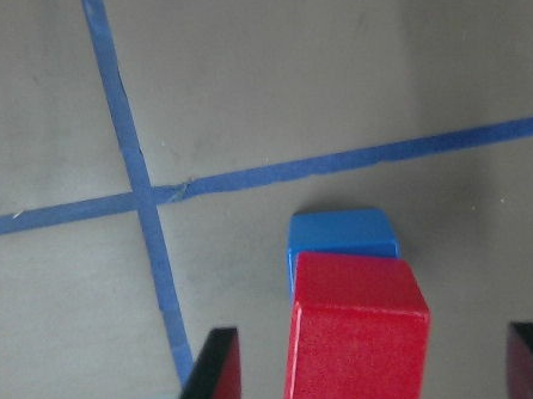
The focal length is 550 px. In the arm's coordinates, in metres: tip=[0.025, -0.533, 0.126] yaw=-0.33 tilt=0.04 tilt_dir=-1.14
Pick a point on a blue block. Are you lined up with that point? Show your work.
Blue block: pixel (355, 232)
Spot straight below the gripper: (360, 290)
Offset right in the image: about 0.002 m
Offset up in the image: about 0.007 m
Image right, in the arm's axes = (cos(yaw), sin(yaw)) = (cos(-0.33), sin(-0.33)) = (0.946, -0.324)
Image up, in the arm's axes = (-sin(yaw), cos(yaw)) = (0.324, 0.946)
Move = offset right * image right + offset up * image up = 0.002 * (0.946, -0.324) + 0.007 * (0.324, 0.946) = (0.004, 0.006) m
Target = tip + move = (0.025, -0.533) + (0.004, 0.006) = (0.029, -0.527) m
Distance to move = sqrt(0.004^2 + 0.006^2) = 0.007 m
Lined up (within 0.02 m)? 0.007 < 0.02, so yes
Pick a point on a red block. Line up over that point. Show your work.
Red block: pixel (360, 319)
Spot straight below the gripper: (360, 290)
Offset right in the image: about -0.001 m
Offset up in the image: about -0.007 m
Image right, in the arm's axes = (cos(yaw), sin(yaw)) = (cos(-0.33), sin(-0.33)) = (0.946, -0.324)
Image up, in the arm's axes = (-sin(yaw), cos(yaw)) = (0.324, 0.946)
Move = offset right * image right + offset up * image up = -0.001 * (0.946, -0.324) + (-0.007) * (0.324, 0.946) = (-0.003, -0.006) m
Target = tip + move = (0.025, -0.533) + (-0.003, -0.006) = (0.022, -0.539) m
Distance to move = sqrt((-0.003)^2 + (-0.006)^2) = 0.007 m
Lined up to begin with (within 0.02 m)? 0.007 < 0.02, so yes
